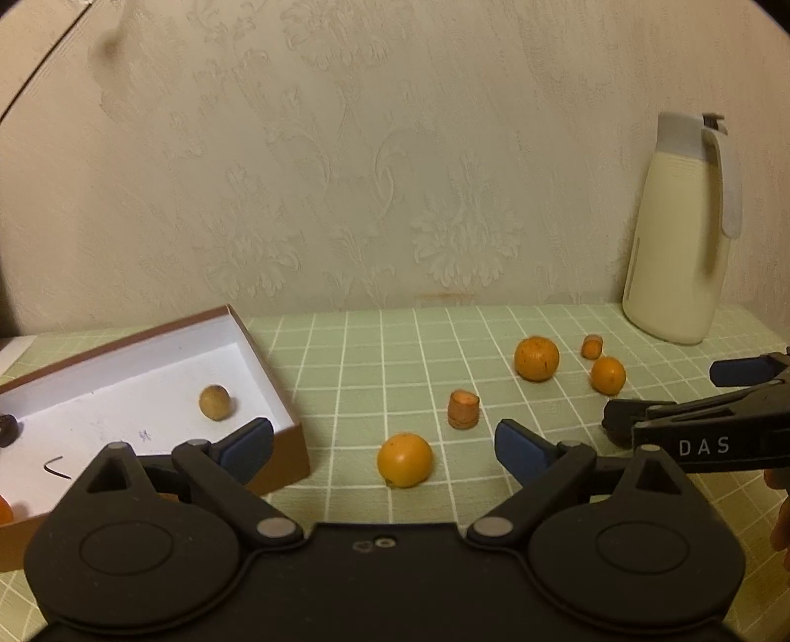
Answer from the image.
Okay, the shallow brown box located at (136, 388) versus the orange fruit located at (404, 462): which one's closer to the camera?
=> orange fruit
